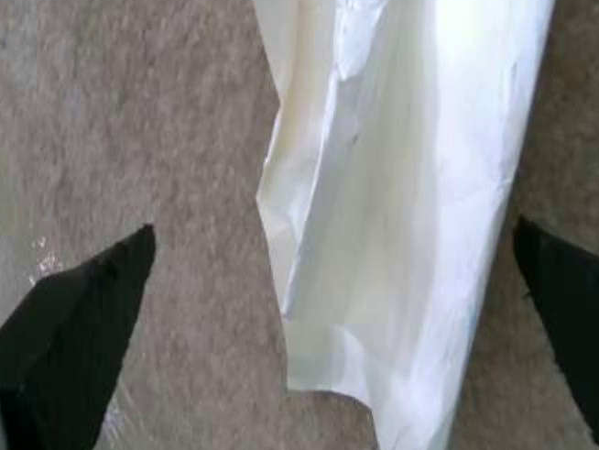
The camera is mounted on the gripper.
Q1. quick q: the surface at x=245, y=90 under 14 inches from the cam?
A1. Yes.

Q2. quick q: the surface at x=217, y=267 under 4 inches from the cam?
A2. No.

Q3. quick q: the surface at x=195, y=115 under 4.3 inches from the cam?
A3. No.

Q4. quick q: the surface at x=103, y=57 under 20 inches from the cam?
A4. Yes.

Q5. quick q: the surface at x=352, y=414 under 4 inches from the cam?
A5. No.

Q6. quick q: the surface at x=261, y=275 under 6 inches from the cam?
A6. No.

